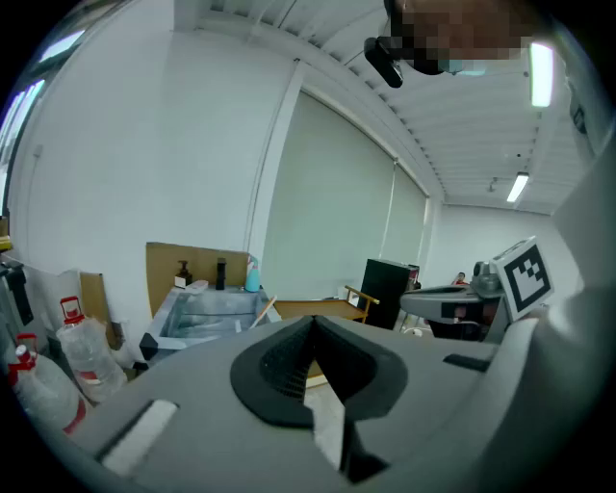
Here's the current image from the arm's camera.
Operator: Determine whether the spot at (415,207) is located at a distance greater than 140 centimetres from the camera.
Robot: Yes.
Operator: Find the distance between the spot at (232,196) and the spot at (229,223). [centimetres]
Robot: Around 16 centimetres.
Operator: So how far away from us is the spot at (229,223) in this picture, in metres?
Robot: Around 0.79 metres.
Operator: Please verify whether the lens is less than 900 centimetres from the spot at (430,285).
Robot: Yes.
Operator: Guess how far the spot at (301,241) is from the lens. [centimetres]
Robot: Around 129 centimetres.
